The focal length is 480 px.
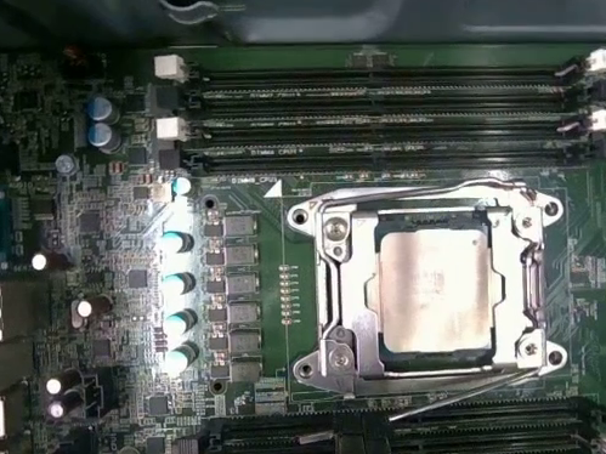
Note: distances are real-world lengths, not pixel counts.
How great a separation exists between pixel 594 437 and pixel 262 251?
0.139 meters

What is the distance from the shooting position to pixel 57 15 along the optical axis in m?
0.157

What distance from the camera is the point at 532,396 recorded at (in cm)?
17.5

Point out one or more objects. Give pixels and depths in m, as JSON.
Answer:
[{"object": "cpu", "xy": [435, 293], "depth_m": 0.169}, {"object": "motherboard", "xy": [66, 136], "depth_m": 0.180}, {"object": "metal-framed socket", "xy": [330, 239], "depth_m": 0.173}]

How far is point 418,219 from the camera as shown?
0.564ft

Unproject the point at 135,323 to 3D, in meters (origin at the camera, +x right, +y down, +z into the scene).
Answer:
(-0.061, 0.035, 0.177)

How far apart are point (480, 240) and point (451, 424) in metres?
0.070

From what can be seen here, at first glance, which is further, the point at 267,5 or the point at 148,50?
the point at 148,50

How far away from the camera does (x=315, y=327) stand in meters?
0.177

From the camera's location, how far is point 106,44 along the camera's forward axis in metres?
0.179

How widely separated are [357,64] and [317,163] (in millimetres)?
39

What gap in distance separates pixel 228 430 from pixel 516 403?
0.108m

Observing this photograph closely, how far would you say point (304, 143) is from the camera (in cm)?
17.9

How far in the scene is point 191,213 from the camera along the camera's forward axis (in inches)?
7.03

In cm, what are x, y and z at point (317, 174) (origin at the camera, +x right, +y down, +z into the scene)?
(0.6, -1.9, 17.9)

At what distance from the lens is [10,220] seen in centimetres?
17.9
